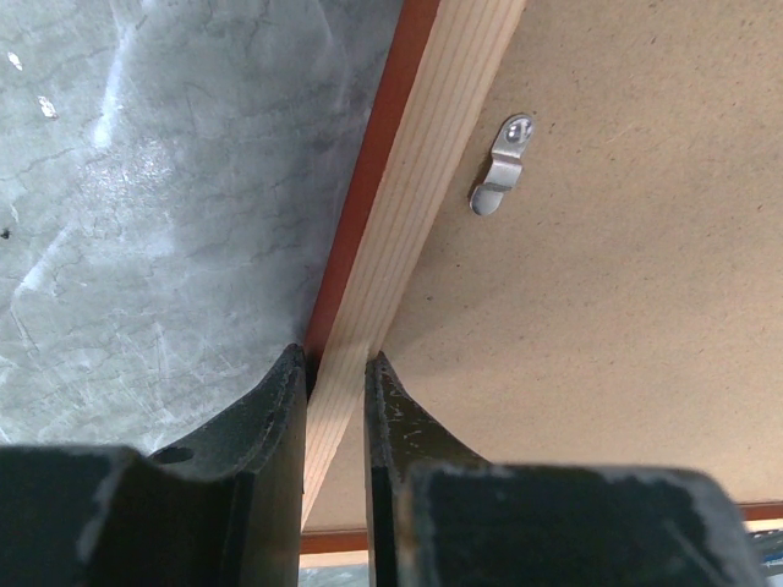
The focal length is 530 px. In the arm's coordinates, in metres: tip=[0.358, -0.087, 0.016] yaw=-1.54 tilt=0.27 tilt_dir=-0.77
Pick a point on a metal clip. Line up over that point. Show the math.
Metal clip: at (518, 129)
Going straight down, the gripper lands at: (341, 358)
Error right in the picture ≈ 0.037 m
Error up in the picture ≈ 0.066 m
Picture right, in the arm's axes = (cos(yaw), sin(yaw)) = (cos(-1.54), sin(-1.54)) = (0.031, -1.000)
Picture up, in the arm's axes = (-sin(yaw), cos(yaw)) = (1.000, 0.031)
Move = error right × picture right + error up × picture up = 0.037 × (0.031, -1.000) + 0.066 × (1.000, 0.031) = (0.067, -0.035) m
Target = tip + move = (0.358, -0.087) + (0.067, -0.035) = (0.425, -0.122) m
Distance to move = √(0.067² + (-0.035)²) = 0.076 m
Lined up before the move (within 0.02 m)? 0.076 ≥ 0.02, so no
